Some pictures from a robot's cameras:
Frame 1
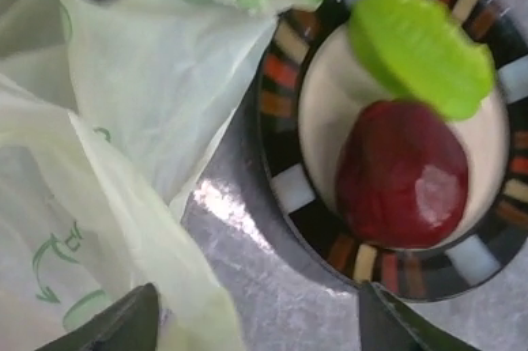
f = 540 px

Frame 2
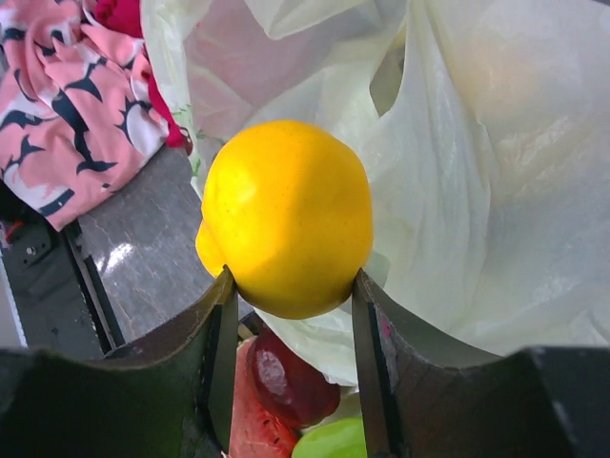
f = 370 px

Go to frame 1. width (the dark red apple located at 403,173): 7.0 cm.
